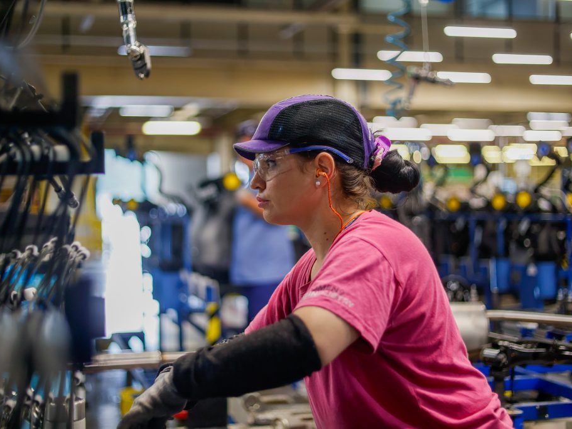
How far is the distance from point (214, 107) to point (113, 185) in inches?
170

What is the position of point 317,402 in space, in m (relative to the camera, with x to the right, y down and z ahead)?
(0.07, 0.43, 1.46)

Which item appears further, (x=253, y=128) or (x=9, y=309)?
(x=253, y=128)

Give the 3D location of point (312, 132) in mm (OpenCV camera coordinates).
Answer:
(56, -174, 1340)

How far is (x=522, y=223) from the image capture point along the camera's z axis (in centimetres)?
738

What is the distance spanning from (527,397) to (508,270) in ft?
17.4

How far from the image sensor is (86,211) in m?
9.33

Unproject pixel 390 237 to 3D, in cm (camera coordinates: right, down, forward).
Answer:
(21, 4, 124)

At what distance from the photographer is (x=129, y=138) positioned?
19.1ft

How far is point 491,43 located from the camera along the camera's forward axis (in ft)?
39.8

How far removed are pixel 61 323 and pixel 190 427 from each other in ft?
4.07

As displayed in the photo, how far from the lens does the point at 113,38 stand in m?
10.7

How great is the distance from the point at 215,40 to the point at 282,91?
5.11ft

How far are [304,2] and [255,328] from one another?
9.21 m

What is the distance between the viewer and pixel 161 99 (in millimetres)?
11406

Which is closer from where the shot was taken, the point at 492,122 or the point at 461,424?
the point at 461,424

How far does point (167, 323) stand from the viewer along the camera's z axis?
8945mm

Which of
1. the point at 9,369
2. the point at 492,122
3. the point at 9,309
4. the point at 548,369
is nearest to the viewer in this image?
the point at 9,369

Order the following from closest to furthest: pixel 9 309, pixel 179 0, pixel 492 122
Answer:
pixel 9 309 → pixel 179 0 → pixel 492 122

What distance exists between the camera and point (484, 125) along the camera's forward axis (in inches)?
622

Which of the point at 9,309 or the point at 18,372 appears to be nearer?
the point at 18,372

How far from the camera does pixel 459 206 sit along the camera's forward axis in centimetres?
774

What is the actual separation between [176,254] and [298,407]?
3803mm
